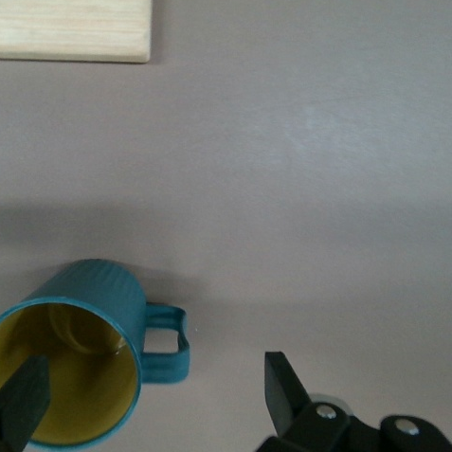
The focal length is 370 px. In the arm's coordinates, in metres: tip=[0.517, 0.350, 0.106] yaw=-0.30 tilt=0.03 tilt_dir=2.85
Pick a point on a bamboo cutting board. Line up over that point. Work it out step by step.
Bamboo cutting board: pixel (104, 29)
Where the gripper would land: (168, 290)
Gap right in the image: about -0.037 m
Gap up in the image: about 0.176 m
Image right, in the arm's axes = (cos(yaw), sin(yaw)) = (cos(-0.30), sin(-0.30)) = (0.955, -0.296)
Image up, in the arm's axes = (-sin(yaw), cos(yaw)) = (0.296, 0.955)
Move = gap right * image right + gap up * image up = -0.037 * (0.955, -0.296) + 0.176 * (0.296, 0.955) = (0.017, 0.179) m
Goal = tip + move = (0.517, 0.350) + (0.017, 0.179) = (0.534, 0.529) m
Length of the move = sqrt(0.017^2 + 0.179^2) = 0.180 m
Already lined up (within 0.02 m)? 0.180 >= 0.02, so no
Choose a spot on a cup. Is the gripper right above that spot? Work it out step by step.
Cup: pixel (91, 329)
Where the gripper would land: (168, 290)
Gap right in the image: about -0.057 m
Gap up in the image: about -0.026 m
Image right, in the arm's axes = (cos(yaw), sin(yaw)) = (cos(-0.30), sin(-0.30)) = (0.955, -0.296)
Image up, in the arm's axes = (-sin(yaw), cos(yaw)) = (0.296, 0.955)
Move = gap right * image right + gap up * image up = -0.057 * (0.955, -0.296) + (-0.026) * (0.296, 0.955) = (-0.062, -0.008) m
Goal = tip + move = (0.517, 0.350) + (-0.062, -0.008) = (0.455, 0.342) m
Length of the move = sqrt((-0.062)^2 + (-0.008)^2) = 0.063 m
Lined up (within 0.02 m)? 0.063 >= 0.02, so no
